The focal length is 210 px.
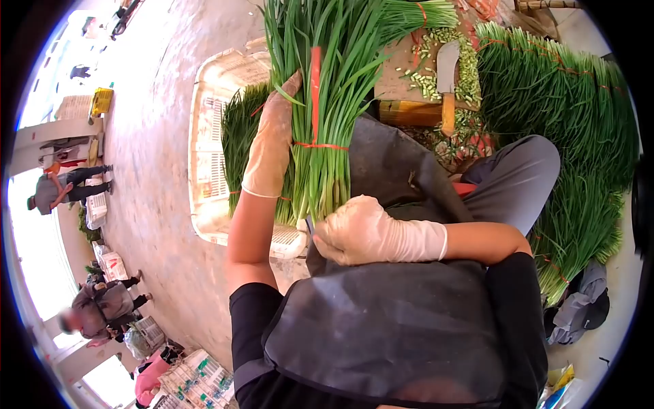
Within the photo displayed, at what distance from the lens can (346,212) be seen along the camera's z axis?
246mm

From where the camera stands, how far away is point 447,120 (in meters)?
0.413

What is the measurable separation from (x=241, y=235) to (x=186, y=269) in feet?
4.924

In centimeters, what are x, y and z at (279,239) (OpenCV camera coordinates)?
(-16.1, 10.3, 65.3)

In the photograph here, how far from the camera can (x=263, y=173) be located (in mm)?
280

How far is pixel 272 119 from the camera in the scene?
0.852 ft

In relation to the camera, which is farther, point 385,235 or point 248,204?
point 248,204

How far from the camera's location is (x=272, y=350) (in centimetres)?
17.4

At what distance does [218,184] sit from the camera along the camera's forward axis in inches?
30.33

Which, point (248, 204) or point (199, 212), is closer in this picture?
point (248, 204)

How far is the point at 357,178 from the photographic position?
431 mm

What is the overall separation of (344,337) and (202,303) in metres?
1.773

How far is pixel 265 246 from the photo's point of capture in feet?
1.186

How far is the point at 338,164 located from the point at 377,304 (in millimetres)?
198

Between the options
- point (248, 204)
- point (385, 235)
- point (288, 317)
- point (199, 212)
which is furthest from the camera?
point (199, 212)

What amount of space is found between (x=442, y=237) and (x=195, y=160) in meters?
0.765

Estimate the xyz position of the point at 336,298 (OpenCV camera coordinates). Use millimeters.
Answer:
(8, 107, 230)

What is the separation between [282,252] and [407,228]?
0.411 metres

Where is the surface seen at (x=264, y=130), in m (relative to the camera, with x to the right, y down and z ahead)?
(-0.090, -0.105, 0.264)

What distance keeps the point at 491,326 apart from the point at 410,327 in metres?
0.097

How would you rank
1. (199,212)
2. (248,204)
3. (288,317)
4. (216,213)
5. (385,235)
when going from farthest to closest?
1. (216,213)
2. (199,212)
3. (248,204)
4. (385,235)
5. (288,317)

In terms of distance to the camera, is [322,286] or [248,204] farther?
[248,204]

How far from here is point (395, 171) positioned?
1.426ft
